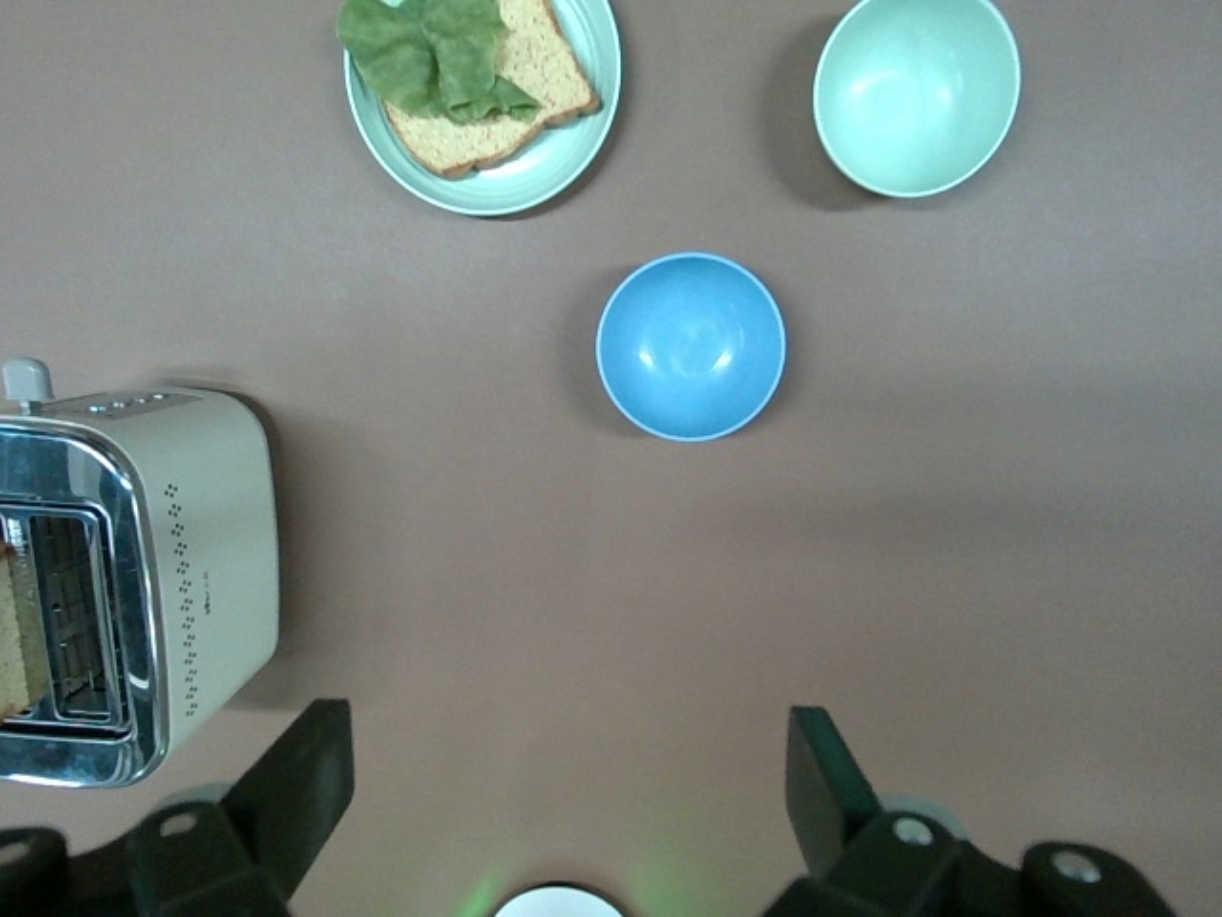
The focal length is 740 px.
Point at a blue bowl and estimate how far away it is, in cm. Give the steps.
Position in the image: (690, 348)
Edge pixels: (596, 347), (787, 347)
Apparent span = 787 - 596 = 191 px
Actual span ≈ 13.8 cm
Depth = focal length * actual span / apparent span = 740 * 13.8 / 191 = 53.5 cm
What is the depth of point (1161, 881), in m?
0.67
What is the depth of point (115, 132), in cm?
56.6
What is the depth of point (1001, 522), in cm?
60.5
